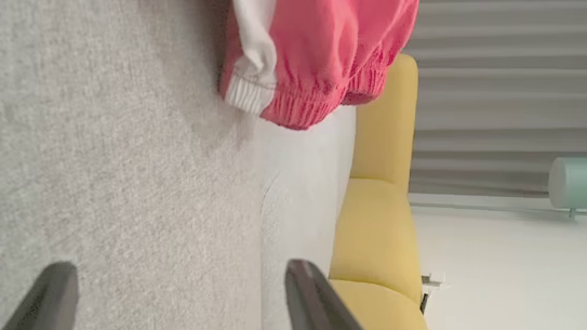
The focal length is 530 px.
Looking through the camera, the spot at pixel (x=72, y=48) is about 13cm away.
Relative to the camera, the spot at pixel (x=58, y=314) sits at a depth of 8cm.
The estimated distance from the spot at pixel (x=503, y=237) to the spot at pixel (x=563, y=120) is 103cm.
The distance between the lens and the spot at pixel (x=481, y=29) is 362cm.
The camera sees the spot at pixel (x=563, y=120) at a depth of 370cm.
